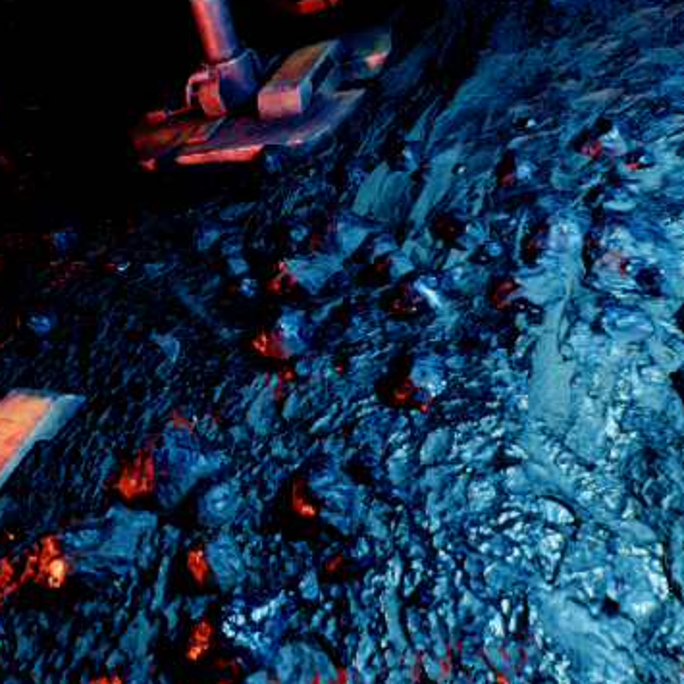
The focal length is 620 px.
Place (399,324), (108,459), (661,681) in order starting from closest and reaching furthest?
(661,681) → (108,459) → (399,324)

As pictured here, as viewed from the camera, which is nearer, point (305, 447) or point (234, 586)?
point (234, 586)

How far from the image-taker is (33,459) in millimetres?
2435

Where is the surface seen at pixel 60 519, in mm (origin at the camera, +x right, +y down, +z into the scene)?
(-1004, 617, 2190)

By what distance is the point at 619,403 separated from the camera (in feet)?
6.90

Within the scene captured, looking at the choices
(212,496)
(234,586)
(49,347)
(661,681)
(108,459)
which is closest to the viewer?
(661,681)

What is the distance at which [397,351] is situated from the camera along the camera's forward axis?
2.45 meters

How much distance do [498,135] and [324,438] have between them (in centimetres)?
211

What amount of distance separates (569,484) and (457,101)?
2.61m

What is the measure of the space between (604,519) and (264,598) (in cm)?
96

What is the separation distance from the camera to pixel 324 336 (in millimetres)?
2604

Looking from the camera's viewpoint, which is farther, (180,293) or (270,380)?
(180,293)

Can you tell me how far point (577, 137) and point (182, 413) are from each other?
7.73 ft

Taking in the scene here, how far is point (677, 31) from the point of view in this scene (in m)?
3.58

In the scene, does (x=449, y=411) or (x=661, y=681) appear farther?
(x=449, y=411)

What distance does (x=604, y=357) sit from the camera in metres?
2.23

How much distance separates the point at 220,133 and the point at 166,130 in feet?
2.31

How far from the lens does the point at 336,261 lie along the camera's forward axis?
2984mm

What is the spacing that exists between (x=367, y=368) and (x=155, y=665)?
118cm

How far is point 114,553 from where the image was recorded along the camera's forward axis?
1.97 meters

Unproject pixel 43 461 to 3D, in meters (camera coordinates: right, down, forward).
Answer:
(-1.19, 0.46, 2.41)

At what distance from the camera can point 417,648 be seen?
168 cm

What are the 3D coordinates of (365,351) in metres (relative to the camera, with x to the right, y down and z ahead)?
(0.08, 0.02, 2.47)
